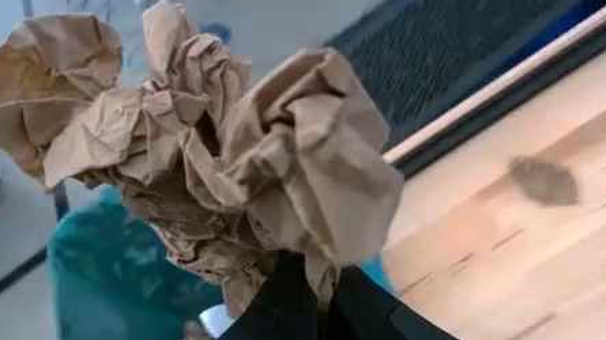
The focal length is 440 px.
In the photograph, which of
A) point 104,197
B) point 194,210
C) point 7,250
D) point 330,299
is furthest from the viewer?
point 7,250

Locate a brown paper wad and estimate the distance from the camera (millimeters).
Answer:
(195, 143), 93 millimeters

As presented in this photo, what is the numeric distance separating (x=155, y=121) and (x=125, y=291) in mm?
280

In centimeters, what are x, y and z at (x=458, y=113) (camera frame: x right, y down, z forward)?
(16.5, -6.0, 48.6)

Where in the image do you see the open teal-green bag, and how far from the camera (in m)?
[110, 284], 0.325 m

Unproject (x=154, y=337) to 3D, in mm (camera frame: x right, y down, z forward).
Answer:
(-113, 128, 321)

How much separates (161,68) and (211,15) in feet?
6.526

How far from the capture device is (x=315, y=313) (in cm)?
7.1

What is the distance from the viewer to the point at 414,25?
0.818 m

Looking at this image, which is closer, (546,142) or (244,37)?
(546,142)

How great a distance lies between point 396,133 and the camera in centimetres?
73.8

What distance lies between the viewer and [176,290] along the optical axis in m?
0.361

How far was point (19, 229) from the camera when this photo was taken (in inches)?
71.65

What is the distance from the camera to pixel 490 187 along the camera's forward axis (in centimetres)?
45.0

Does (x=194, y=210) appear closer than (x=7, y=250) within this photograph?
Yes

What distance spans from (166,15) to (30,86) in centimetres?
4.3

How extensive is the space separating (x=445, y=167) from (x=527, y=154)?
7.8 cm

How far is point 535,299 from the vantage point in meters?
0.392

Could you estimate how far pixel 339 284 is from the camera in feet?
0.272
